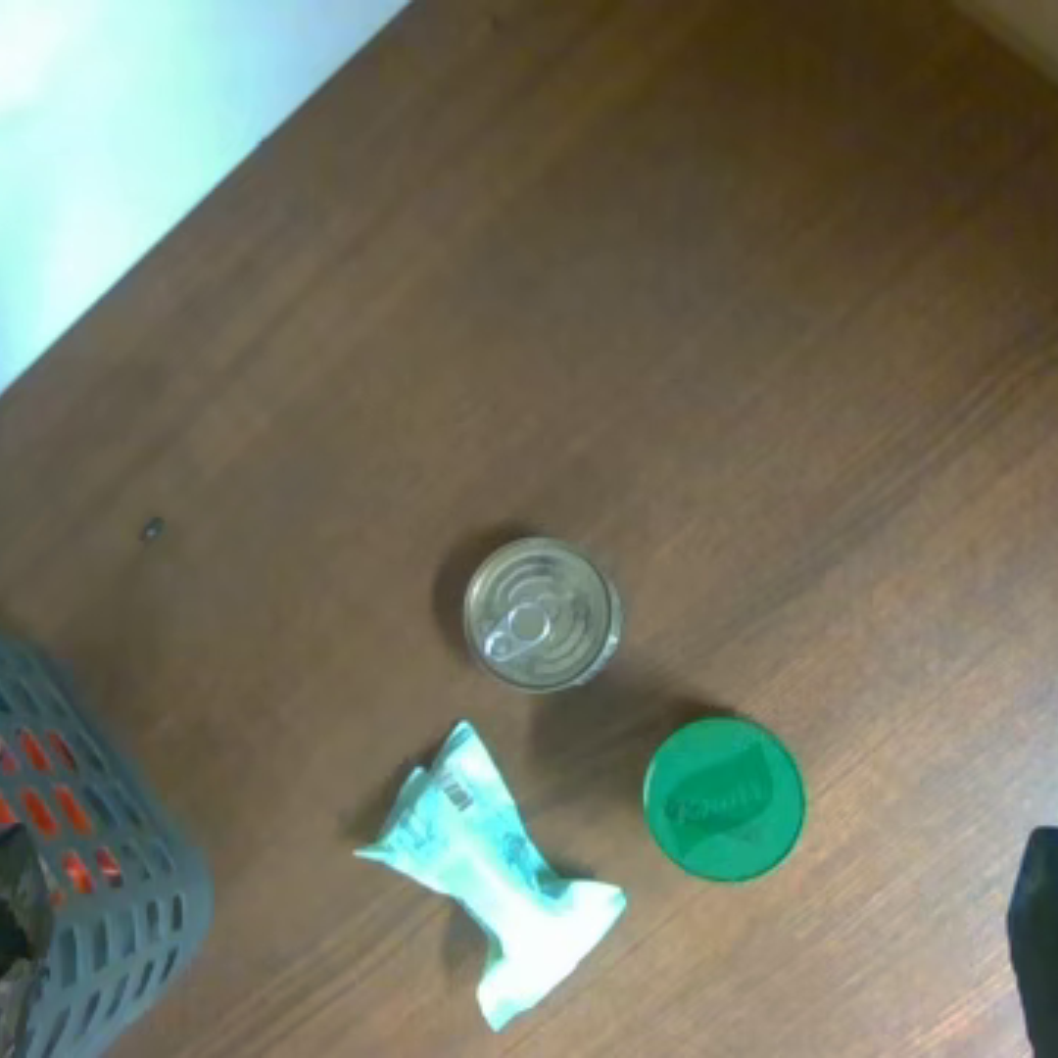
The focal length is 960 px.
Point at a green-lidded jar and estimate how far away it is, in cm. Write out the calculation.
Location: (724, 792)
Edges: (725, 718), (725, 880)
Apparent size = 880 - 718 = 162 px
Actual size: about 6.4 cm
Depth = focal length * actual size / apparent size = 960 * 6.4 / 162 = 37.9 cm
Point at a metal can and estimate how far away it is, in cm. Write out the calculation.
Location: (539, 592)
Edges: (484, 561), (595, 671)
Apparent size = sqrt((595 - 484)^2 + (671 - 561)^2) = 156 px
Actual size: about 7.7 cm
Depth = focal length * actual size / apparent size = 960 * 7.7 / 156 = 47.4 cm
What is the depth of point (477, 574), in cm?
48.0
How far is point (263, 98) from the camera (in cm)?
56.8
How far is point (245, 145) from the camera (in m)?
0.587
